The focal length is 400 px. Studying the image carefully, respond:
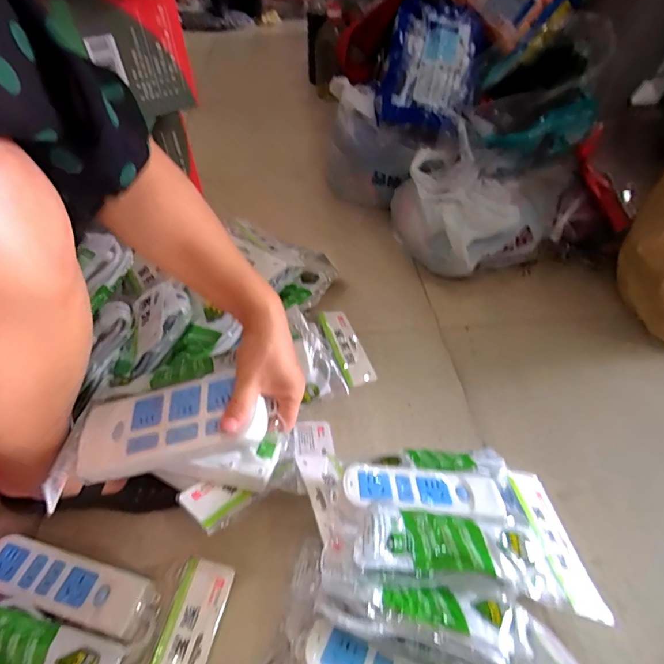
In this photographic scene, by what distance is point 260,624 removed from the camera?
42.1 centimetres

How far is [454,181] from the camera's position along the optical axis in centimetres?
74.6

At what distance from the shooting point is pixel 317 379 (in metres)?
0.58

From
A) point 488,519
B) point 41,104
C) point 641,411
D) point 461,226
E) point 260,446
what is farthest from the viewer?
point 461,226

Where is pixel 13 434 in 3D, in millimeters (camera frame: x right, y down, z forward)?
(-268, 86, 331)

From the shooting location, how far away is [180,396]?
401 mm

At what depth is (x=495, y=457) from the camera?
0.50 meters

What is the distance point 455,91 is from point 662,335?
0.56 meters

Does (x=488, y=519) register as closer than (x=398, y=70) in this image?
Yes

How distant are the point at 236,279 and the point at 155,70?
276 mm

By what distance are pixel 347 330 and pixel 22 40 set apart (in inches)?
21.49

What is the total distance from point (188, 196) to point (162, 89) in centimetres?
21.1

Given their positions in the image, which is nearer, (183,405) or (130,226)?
(130,226)

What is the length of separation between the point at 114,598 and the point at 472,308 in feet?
2.24

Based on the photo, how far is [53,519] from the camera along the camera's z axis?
49.5 centimetres

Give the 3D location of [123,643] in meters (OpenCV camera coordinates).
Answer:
(-0.210, 0.313, 0.397)

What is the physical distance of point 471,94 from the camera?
727 mm

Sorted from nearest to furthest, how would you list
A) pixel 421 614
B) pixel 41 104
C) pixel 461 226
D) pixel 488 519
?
pixel 41 104, pixel 421 614, pixel 488 519, pixel 461 226

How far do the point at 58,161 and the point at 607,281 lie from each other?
893 mm

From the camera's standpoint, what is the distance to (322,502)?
1.375 feet

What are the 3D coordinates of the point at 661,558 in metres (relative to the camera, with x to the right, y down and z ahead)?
(0.388, 0.266, 0.466)

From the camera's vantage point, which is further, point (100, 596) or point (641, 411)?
point (641, 411)

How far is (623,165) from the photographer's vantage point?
2.416 ft
